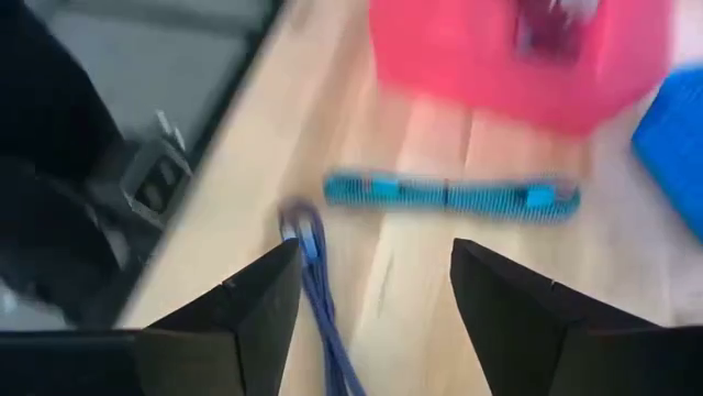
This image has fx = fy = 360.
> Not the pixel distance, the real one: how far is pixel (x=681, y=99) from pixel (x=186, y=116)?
33 centimeters
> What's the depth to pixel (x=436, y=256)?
23 centimeters
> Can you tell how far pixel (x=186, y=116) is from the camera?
29 centimeters
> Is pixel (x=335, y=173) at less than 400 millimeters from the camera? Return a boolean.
true
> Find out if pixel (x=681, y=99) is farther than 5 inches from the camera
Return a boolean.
true
